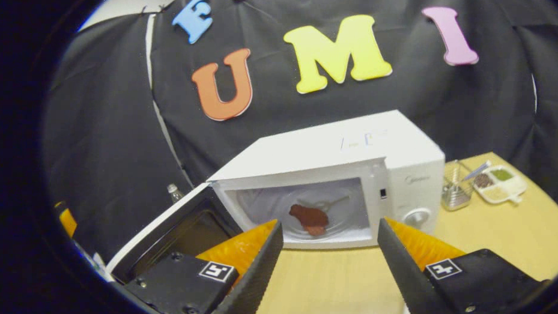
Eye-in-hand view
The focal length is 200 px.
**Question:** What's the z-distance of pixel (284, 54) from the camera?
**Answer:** approximately 26.1 in

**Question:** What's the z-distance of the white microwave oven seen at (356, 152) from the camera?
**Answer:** approximately 11.0 in

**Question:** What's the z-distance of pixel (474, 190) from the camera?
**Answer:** approximately 12.2 in

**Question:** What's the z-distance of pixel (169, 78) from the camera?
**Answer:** approximately 32.2 in

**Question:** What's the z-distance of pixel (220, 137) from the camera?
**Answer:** approximately 34.3 in

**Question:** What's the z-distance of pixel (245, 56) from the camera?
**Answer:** approximately 26.9 in

